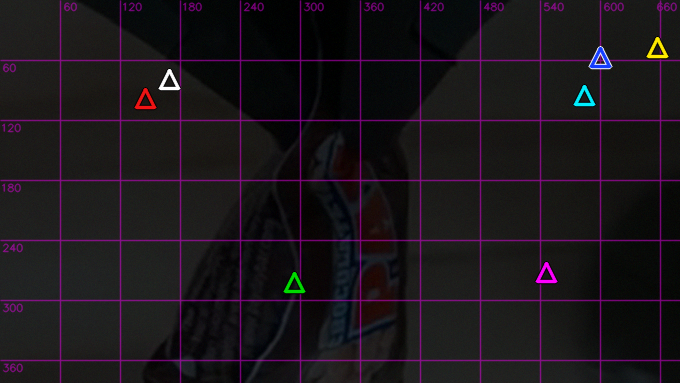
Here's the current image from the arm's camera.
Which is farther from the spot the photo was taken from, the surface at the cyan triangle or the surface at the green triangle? the surface at the cyan triangle
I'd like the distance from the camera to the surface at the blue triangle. 26.4 centimeters
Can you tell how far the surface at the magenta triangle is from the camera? 26.3 centimeters
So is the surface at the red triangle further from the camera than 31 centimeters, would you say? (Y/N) N
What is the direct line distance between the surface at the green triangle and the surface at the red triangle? 15.9 centimeters
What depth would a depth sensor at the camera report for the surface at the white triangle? 24.4 centimeters
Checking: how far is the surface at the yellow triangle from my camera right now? 26.7 centimeters
